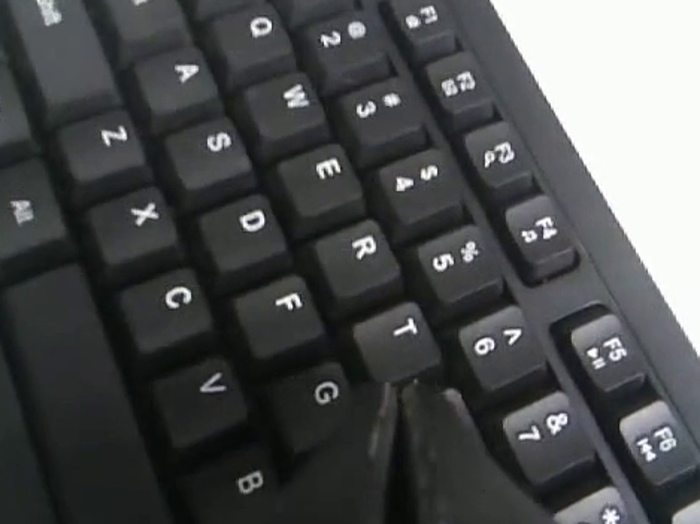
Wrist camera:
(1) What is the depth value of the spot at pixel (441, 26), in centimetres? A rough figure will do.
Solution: 17
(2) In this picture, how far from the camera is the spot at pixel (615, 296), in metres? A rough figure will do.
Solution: 0.15
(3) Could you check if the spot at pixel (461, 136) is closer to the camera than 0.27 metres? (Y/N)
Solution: Y
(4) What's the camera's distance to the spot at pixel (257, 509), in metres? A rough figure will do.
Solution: 0.13
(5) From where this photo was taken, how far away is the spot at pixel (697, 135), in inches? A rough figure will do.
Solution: 7
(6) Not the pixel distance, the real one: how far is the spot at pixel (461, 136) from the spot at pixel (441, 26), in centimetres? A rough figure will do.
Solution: 3
